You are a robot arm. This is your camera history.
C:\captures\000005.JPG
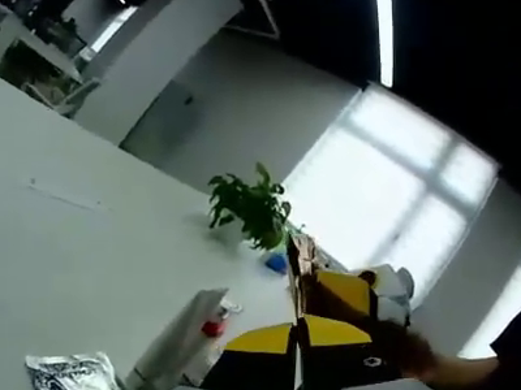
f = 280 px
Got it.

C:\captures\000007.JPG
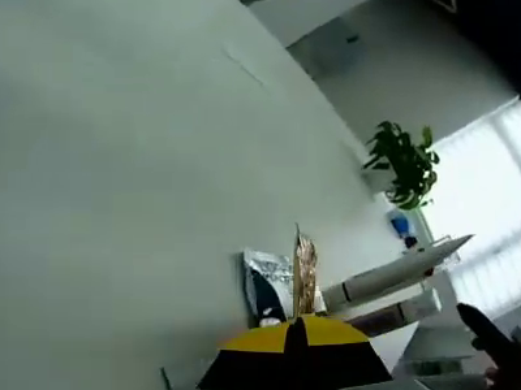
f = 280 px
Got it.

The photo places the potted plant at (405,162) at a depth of 96.7 cm.
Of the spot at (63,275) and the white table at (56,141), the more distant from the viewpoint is the white table at (56,141).
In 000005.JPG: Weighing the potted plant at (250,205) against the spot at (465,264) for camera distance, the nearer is the potted plant at (250,205).
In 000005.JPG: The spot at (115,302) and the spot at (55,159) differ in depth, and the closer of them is the spot at (115,302).
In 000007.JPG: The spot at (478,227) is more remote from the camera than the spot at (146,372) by 176.3 cm.
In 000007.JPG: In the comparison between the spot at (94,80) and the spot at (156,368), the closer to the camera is the spot at (156,368).
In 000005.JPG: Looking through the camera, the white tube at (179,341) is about 24.8 cm away.
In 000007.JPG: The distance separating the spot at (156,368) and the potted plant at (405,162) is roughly 107.4 cm.
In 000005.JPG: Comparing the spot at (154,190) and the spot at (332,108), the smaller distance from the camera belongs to the spot at (154,190).
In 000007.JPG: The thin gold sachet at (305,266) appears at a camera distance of 13.5 cm.
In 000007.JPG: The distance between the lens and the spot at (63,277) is 10.7 cm.
